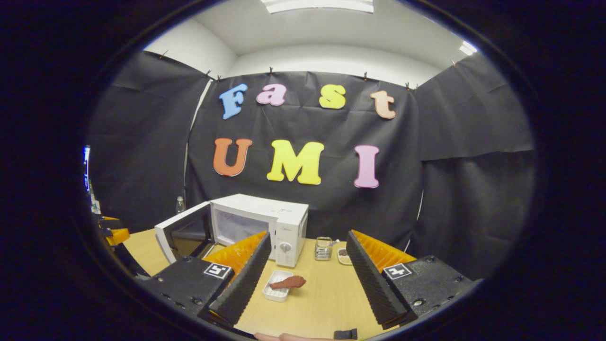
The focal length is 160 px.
| the spot at (253, 136) camera distance | 101.0 centimetres |
| far object the spot at (339, 285) vs the spot at (406, 174) | The spot at (406, 174) |
| the spot at (294, 91) → the spot at (427, 196) length | 129.9 centimetres |
| camera depth of the spot at (282, 170) | 99.8 centimetres |
| the spot at (427, 196) camera distance | 75.1 centimetres |
| 3D dist the spot at (406, 174) to the spot at (339, 285) | 88.5 centimetres |
| nearer to lens (the spot at (375, 68) / the spot at (294, 91)) | The spot at (294, 91) |
| the spot at (253, 136) → the spot at (375, 68) length | 158.6 centimetres |
